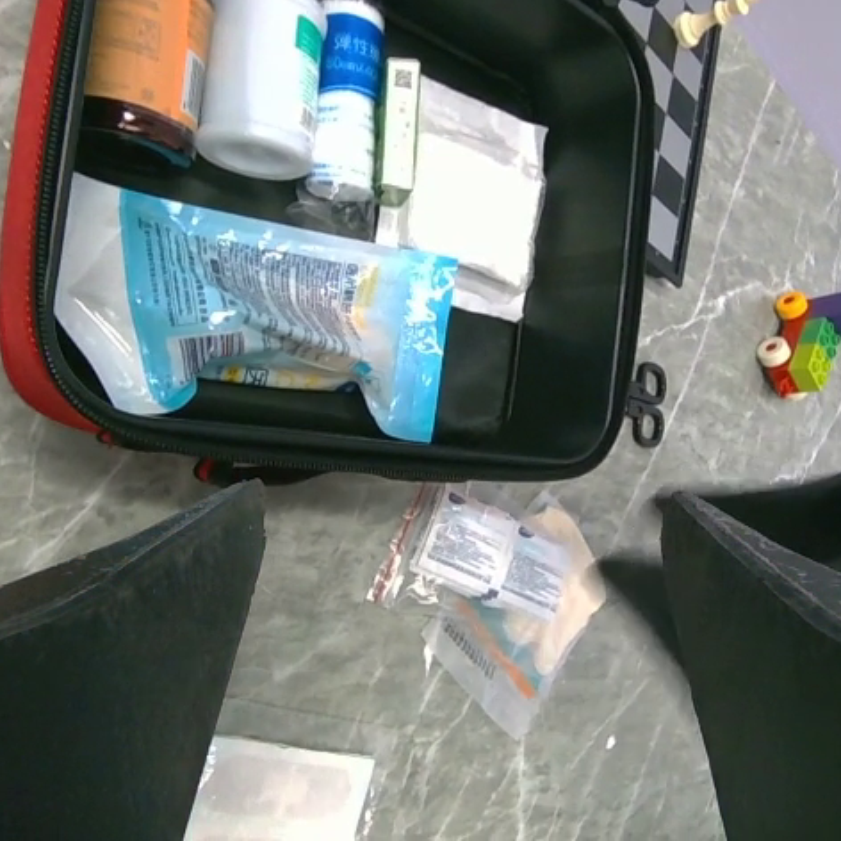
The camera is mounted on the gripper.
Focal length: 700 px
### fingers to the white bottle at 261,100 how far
Around 19.4 cm.

